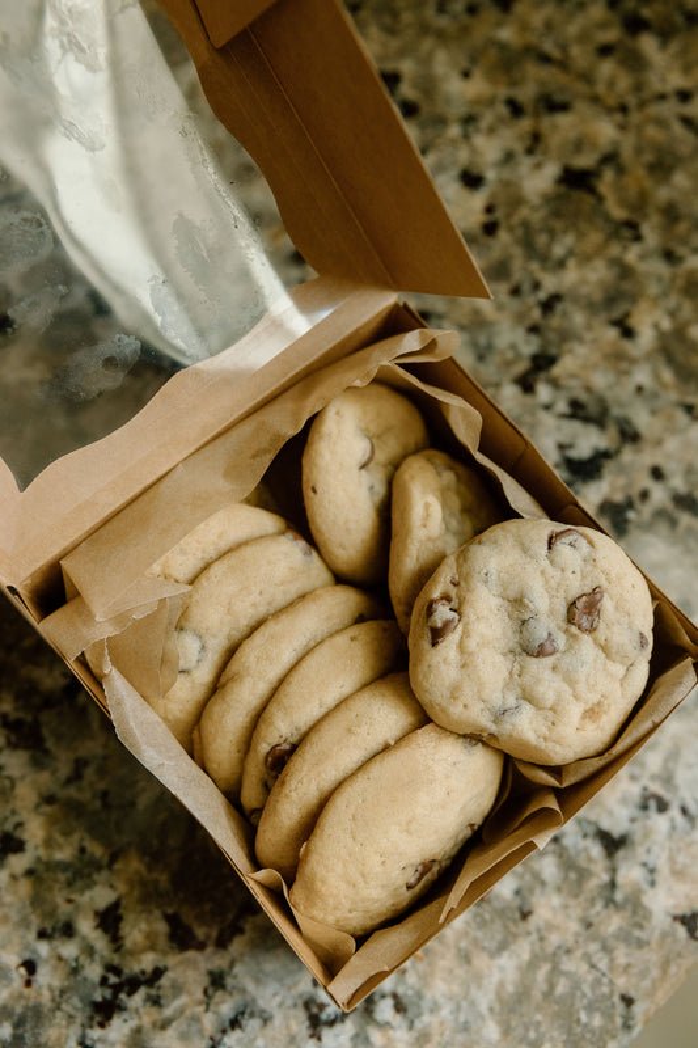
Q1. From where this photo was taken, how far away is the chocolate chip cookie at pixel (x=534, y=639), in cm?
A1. Approximately 36.1 cm.

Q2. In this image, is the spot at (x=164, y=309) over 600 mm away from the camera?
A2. No.

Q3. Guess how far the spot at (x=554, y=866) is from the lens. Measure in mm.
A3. About 428 mm from the camera.

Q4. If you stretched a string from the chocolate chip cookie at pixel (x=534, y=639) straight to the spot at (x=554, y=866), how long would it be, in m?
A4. Somewhere around 0.100 m.

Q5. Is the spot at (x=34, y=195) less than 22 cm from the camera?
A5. No.

